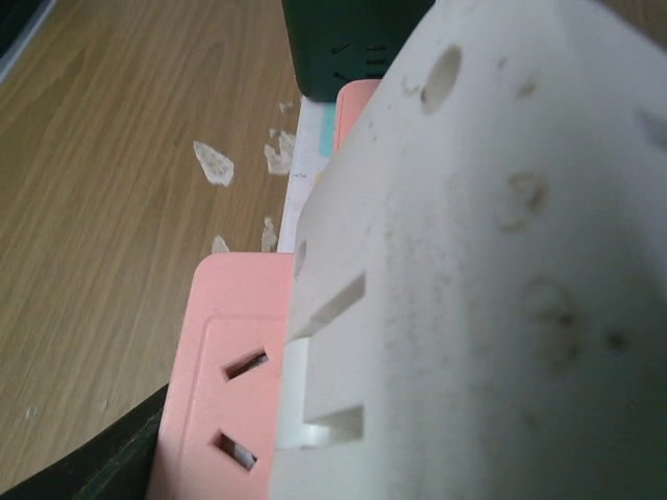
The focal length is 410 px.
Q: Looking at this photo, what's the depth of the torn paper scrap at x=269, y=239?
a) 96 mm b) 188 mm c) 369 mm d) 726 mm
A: b)
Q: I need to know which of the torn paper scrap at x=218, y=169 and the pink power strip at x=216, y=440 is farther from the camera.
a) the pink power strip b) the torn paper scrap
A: b)
